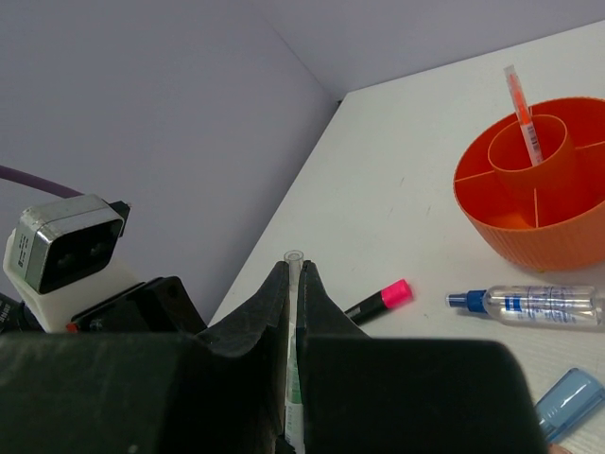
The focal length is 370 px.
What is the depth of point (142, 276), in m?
0.689
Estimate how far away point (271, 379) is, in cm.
6.9
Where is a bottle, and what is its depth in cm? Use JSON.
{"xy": [565, 307], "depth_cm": 30.9}
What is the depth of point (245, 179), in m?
0.806
